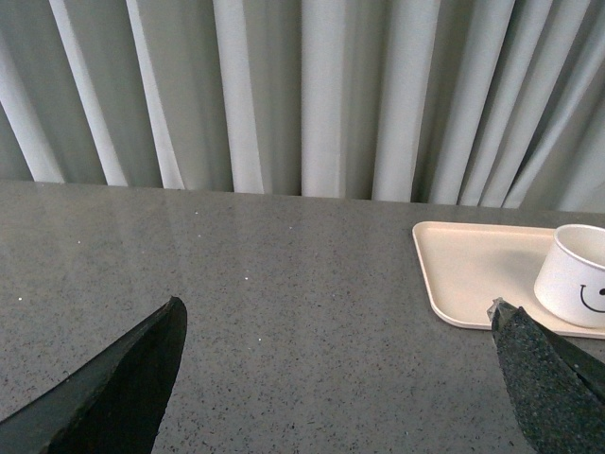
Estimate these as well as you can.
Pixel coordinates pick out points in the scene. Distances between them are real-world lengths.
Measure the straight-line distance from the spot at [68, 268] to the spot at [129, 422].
20.6 inches
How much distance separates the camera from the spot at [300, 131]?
26.5 inches
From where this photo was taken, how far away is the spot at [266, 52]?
22.6 inches
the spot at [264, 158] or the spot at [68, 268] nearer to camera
the spot at [68, 268]
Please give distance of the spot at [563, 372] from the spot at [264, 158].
24.7 inches
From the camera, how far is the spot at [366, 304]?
17.7 inches
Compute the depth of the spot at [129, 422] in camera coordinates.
2.9 inches
